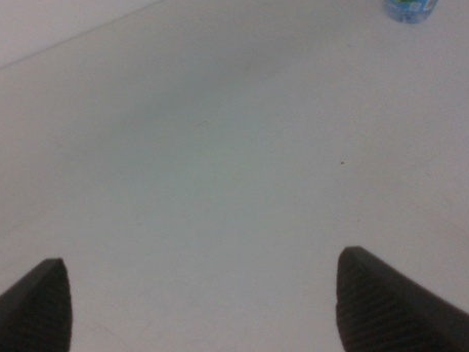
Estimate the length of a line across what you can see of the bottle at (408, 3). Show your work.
Actual size: about 6.4 cm
Edge pixels: (384, 3), (435, 3)
Size in the image = 435 - 384 = 51 px
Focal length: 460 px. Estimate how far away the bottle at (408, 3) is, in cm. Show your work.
Distance = focal length * actual size / size in the image = 460 * 6.4 / 51 = 57.7 cm
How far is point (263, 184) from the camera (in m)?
0.48
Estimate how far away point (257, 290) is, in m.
0.42
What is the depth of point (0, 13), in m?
0.53
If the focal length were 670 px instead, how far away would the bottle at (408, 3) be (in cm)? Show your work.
Distance = focal length * actual size / size in the image = 670 * 6.4 / 51 = 84.1 cm
